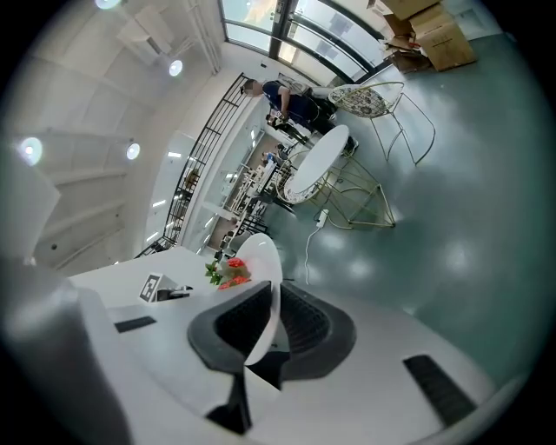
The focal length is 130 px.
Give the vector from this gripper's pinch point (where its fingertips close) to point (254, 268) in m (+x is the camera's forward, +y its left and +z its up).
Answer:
(0.048, 0.022, -0.006)

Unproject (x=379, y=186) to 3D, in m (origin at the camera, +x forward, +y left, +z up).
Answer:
(0.929, -0.861, 0.286)

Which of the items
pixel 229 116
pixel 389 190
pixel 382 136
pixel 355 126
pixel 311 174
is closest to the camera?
pixel 311 174

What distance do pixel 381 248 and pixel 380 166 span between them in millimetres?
782

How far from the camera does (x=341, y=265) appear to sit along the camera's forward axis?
3.163 feet

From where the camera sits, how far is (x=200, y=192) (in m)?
4.648

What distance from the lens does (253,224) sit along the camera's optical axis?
135.03 inches

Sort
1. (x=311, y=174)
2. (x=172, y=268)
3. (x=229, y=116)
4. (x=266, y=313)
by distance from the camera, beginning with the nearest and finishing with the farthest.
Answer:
(x=266, y=313), (x=311, y=174), (x=172, y=268), (x=229, y=116)

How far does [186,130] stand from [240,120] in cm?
219.0

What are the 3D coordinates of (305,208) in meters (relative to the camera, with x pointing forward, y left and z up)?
(2.048, -0.444, 0.193)

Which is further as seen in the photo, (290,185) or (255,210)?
(255,210)

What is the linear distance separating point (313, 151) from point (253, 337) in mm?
1007

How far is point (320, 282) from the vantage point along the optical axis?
1.071m

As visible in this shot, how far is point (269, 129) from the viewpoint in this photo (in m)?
5.227

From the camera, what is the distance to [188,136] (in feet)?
13.212

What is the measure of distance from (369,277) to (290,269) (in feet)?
3.398

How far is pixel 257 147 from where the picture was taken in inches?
218.17

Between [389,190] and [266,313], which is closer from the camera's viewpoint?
[266,313]

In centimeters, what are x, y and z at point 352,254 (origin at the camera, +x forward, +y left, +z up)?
(92.4, -58.3, -26.5)

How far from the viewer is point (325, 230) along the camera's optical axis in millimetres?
1360

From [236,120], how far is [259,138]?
4.870ft

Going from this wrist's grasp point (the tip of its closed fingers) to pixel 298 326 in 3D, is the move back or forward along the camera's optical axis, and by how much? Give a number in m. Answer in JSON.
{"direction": "back", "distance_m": 0.030}

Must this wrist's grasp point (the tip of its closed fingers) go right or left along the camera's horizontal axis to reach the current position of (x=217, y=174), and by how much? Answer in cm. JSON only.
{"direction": "left", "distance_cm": 231.3}

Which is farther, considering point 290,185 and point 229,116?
point 229,116

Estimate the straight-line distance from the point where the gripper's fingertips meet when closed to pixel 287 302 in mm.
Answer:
24

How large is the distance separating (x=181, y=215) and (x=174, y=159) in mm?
2351

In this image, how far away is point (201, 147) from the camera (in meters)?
4.326
